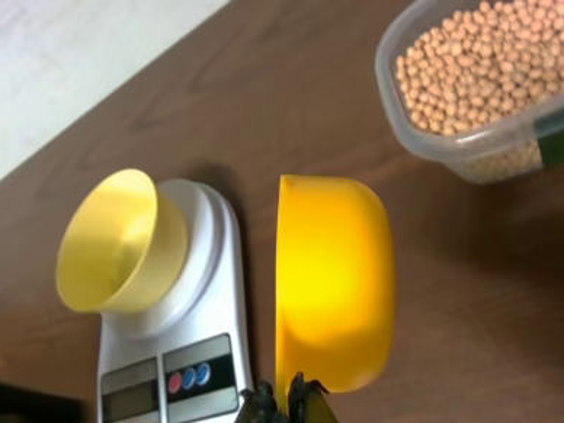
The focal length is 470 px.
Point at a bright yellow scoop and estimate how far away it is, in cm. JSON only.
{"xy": [335, 271], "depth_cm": 11.1}
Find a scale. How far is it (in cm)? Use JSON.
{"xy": [173, 365], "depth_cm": 36.0}
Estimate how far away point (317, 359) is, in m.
0.110
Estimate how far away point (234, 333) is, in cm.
33.6
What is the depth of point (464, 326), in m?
0.269
